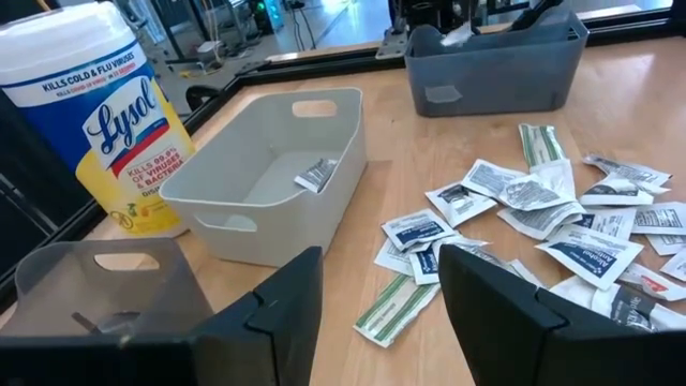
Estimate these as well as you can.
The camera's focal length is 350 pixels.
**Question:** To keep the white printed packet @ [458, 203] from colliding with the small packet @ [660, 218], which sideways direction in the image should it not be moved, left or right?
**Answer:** right

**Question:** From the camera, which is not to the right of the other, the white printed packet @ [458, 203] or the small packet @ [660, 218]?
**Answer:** the white printed packet

